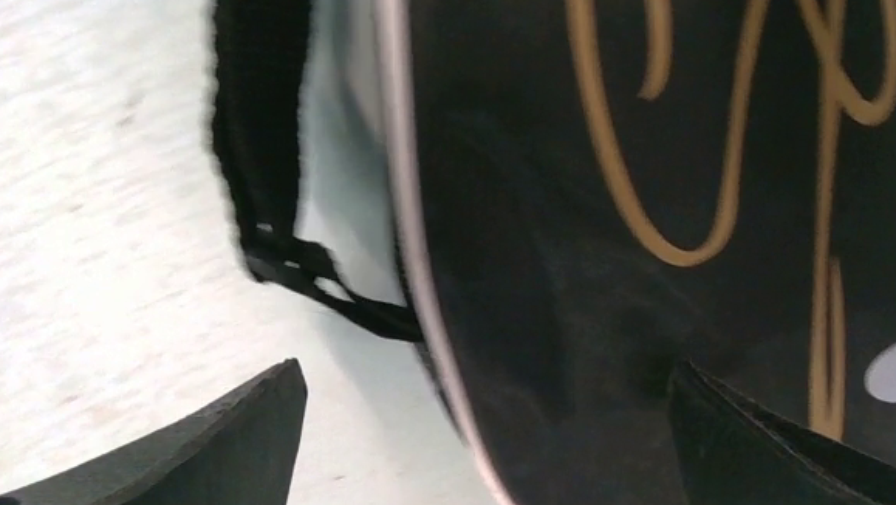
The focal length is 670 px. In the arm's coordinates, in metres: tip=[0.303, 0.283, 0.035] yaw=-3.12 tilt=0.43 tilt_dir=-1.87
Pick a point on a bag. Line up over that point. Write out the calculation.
Bag: at (762, 147)
Going straight down, the gripper lands at: (484, 378)
Offset right in the image ≈ 0.056 m
Offset up in the image ≈ 0.051 m
Image right, in the arm's axes = (cos(yaw), sin(yaw)) = (cos(-3.12), sin(-3.12)) = (-1.000, -0.022)
Image up, in the arm's axes = (-sin(yaw), cos(yaw)) = (0.022, -1.000)
Move = offset right * image right + offset up * image up = 0.056 * (-1.000, -0.022) + 0.051 * (0.022, -1.000) = (-0.055, -0.052) m
Goal = tip + move = (0.303, 0.283) + (-0.055, -0.052) = (0.248, 0.231) m
Length of the move = sqrt((-0.055)^2 + (-0.052)^2) = 0.076 m
Lined up before moving (within 0.02 m)? 0.076 >= 0.02, so no
